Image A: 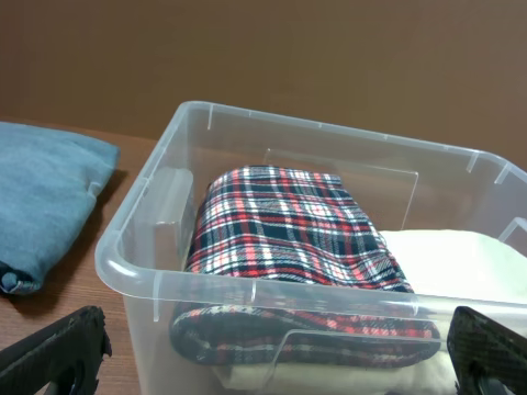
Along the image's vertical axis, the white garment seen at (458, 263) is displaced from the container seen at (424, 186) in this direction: down.
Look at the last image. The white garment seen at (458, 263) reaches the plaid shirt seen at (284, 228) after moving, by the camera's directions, 0.17 metres to the left, 0.04 metres up and 0.06 metres back.
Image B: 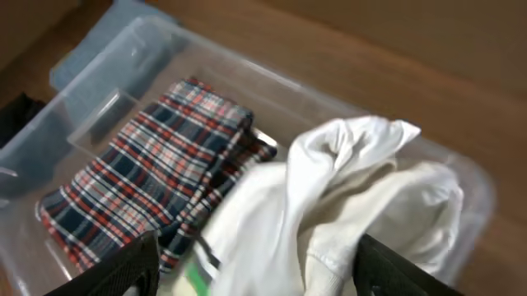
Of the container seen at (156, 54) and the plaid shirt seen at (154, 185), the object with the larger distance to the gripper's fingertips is the container.
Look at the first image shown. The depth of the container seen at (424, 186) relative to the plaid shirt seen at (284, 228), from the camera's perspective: farther.
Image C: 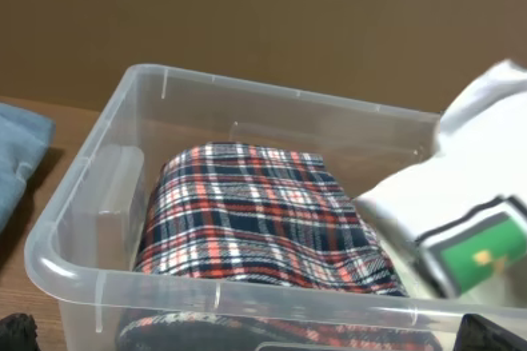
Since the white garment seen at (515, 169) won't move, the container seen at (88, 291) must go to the right in the image to meet it.
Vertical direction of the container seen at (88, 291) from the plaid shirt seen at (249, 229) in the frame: down
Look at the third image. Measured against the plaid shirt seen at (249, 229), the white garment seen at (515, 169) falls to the right in the image.
